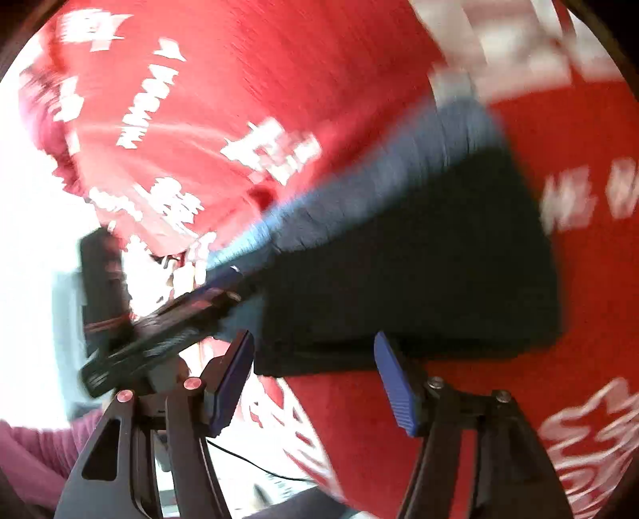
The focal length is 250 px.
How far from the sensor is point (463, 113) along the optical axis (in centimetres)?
16.1

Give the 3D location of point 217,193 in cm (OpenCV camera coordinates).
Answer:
(-20.2, -16.3, 47.0)

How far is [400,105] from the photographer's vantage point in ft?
0.676

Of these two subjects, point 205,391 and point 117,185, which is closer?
point 205,391

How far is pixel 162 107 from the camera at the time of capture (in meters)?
0.259

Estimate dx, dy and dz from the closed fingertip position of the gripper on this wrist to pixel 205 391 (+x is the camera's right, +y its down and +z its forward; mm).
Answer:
(-38, 4, -59)

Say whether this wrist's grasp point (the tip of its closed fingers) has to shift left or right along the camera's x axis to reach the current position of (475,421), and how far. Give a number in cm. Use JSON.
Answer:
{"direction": "right", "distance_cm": 5.3}

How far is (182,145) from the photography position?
35.2cm

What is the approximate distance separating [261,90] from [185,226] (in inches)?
18.97

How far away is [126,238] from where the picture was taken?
1.094 meters

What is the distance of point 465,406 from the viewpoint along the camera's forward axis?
0.062 meters

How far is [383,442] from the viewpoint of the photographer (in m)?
0.180

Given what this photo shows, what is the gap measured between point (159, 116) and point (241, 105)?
167 millimetres

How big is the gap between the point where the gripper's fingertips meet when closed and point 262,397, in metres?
0.299

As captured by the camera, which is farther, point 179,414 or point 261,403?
point 261,403

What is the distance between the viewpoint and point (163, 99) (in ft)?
0.794

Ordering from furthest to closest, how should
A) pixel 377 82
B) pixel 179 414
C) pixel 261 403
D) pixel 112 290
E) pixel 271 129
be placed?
1. pixel 261 403
2. pixel 271 129
3. pixel 377 82
4. pixel 112 290
5. pixel 179 414

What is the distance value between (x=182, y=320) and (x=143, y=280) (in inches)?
51.60

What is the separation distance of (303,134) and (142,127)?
301mm

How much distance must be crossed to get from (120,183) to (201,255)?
0.347m

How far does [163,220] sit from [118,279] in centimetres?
60.7

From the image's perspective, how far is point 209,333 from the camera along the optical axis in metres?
0.140

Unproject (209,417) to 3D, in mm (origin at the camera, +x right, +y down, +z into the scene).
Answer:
(-32, 46, 61)

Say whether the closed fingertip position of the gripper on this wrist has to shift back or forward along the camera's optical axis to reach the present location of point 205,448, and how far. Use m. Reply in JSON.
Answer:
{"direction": "back", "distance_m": 0.081}

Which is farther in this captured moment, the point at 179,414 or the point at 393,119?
the point at 393,119

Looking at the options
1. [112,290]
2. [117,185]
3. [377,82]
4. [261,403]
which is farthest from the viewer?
[117,185]

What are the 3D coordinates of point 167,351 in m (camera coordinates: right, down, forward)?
(-0.089, 0.049, 0.124)
